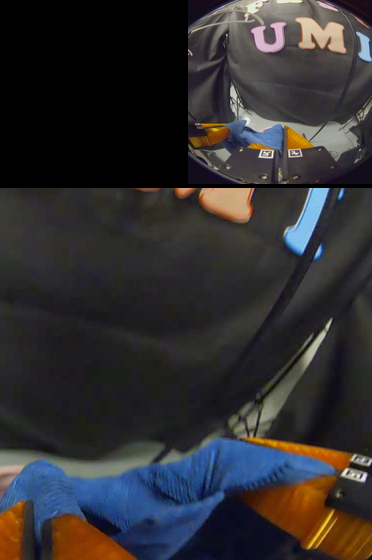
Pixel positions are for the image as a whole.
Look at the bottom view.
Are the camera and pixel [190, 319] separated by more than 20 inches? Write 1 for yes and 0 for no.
1
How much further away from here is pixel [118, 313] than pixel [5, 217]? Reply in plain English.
The range offset of pixel [118, 313] beyond pixel [5, 217] is 8.8 inches.
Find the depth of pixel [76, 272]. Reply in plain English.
Measured from the camera, pixel [76, 272] is 21.1 inches away.
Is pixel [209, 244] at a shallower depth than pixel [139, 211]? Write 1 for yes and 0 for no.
0
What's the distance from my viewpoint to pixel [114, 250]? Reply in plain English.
In camera coordinates, pixel [114, 250] has a depth of 21.2 inches.
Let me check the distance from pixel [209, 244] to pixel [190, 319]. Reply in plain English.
A string stretched from pixel [209, 244] to pixel [190, 319] would measure 7.4 inches.
